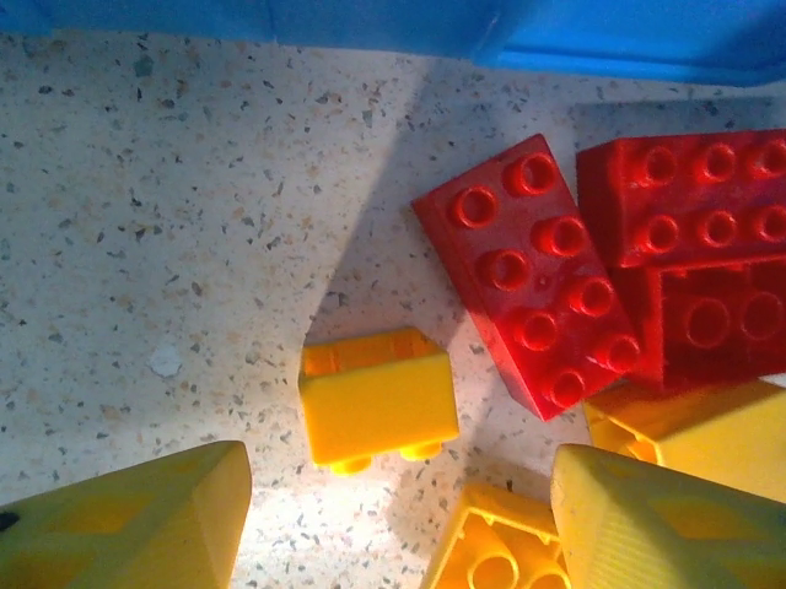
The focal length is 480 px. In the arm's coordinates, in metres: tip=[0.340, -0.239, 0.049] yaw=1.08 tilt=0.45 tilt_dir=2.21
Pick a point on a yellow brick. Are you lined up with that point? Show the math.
Yellow brick: pixel (375, 395)
Spot straight below the gripper: (393, 457)
Error right in the image ≈ -0.004 m
Error up in the image ≈ 0.014 m
Image right, in the arm's axes = (cos(yaw), sin(yaw)) = (cos(1.08), sin(1.08)) = (0.471, 0.882)
Image up, in the arm's axes = (-sin(yaw), cos(yaw)) = (-0.882, 0.471)
Move = error right × image right + error up × image up = -0.004 × (0.471, 0.882) + 0.014 × (-0.882, 0.471) = (-0.014, 0.003) m
Goal = tip + move = (0.340, -0.239) + (-0.014, 0.003) = (0.326, -0.236) m
Distance to move = √((-0.014)² + 0.003²) = 0.014 m
Lined up (within 0.02 m)? 0.014 < 0.02, so yes
